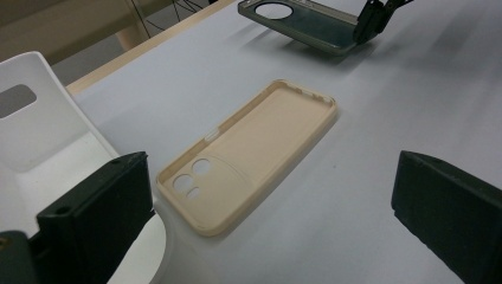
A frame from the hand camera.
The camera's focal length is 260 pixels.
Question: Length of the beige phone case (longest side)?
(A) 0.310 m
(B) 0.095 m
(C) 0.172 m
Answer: C

